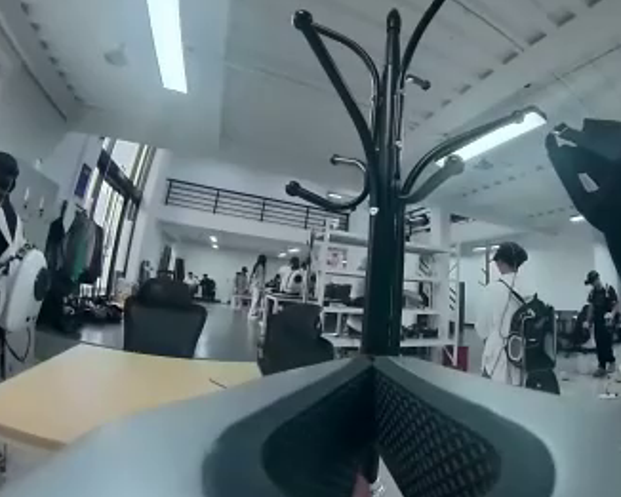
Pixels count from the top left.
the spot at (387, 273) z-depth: 13.3 inches
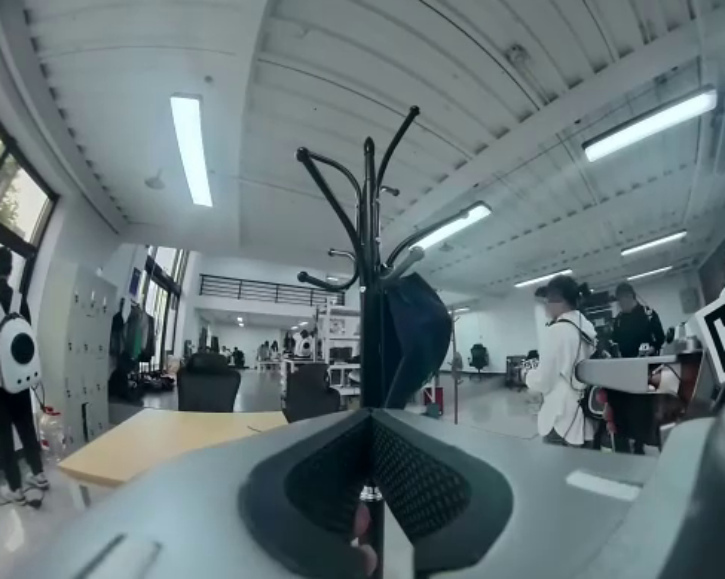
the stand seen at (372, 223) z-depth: 17.2 inches
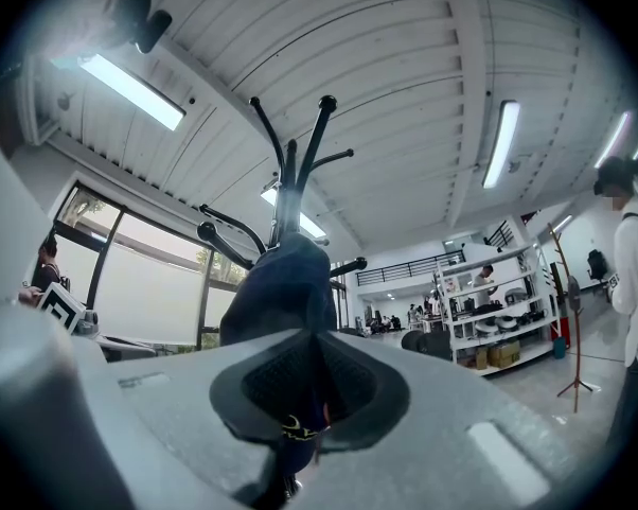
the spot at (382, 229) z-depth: 116.3 inches
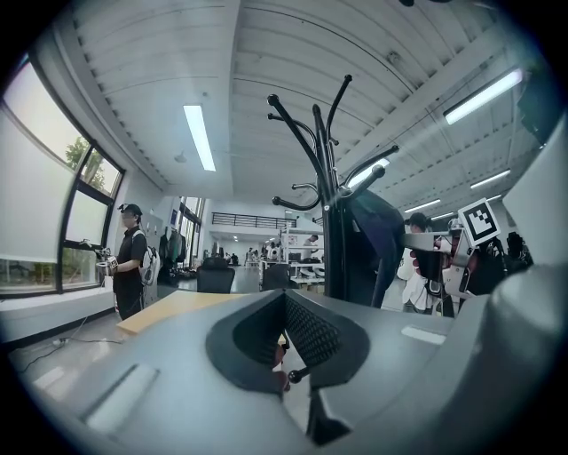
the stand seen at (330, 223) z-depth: 10.5 inches
